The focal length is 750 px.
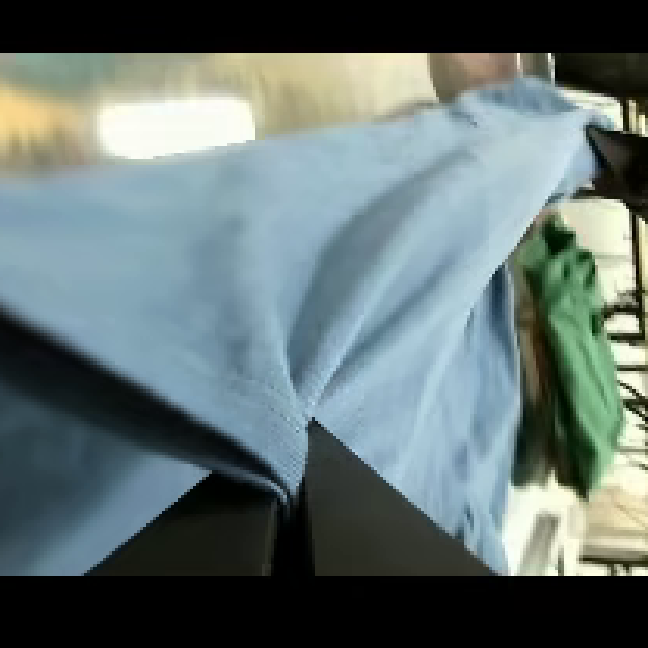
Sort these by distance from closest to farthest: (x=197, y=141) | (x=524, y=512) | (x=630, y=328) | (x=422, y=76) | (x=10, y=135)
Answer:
(x=10, y=135) → (x=197, y=141) → (x=422, y=76) → (x=524, y=512) → (x=630, y=328)

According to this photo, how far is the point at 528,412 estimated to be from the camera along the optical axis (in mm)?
924

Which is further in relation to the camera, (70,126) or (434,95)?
(434,95)

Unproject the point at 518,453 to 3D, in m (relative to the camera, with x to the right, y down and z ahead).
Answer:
(0.230, 0.153, 0.896)

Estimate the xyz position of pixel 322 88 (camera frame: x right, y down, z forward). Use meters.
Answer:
(-0.001, -0.147, 0.468)

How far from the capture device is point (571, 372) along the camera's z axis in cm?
92.5

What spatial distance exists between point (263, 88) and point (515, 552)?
0.652 metres

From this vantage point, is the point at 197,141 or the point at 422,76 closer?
the point at 197,141

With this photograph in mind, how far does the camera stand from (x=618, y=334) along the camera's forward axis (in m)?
2.731

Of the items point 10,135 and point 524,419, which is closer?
point 10,135

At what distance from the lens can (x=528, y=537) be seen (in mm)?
922

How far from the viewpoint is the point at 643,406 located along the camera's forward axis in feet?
9.315

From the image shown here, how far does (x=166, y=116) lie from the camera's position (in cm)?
33.3

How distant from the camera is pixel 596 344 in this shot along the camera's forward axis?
993 mm

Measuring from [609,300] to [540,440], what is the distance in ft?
6.674

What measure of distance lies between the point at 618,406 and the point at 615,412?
0.017 meters

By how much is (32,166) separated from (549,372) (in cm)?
78.8

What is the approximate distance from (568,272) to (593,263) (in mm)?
63

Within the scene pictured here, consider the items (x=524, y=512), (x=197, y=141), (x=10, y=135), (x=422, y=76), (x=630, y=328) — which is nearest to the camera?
(x=10, y=135)

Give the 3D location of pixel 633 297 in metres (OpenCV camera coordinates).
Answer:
(1.095, -0.094, 2.693)

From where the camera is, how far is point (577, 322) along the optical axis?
0.937m

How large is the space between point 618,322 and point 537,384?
200.5 cm

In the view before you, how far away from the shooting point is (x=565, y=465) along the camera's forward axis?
3.289ft
